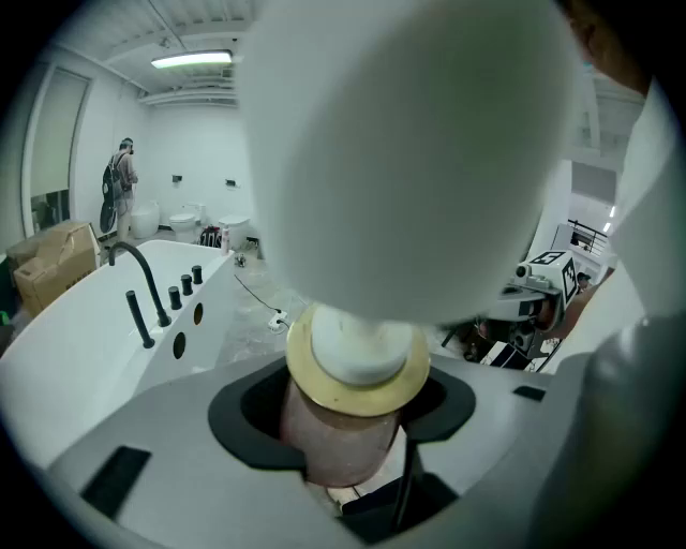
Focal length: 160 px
- range to pixel column 239, row 341: 1.03 meters
- depth at pixel column 241, row 151: 2.16 meters
- pixel column 218, row 301 distance from lens: 0.86 meters
- distance from camera to pixel column 218, row 162: 2.10 meters
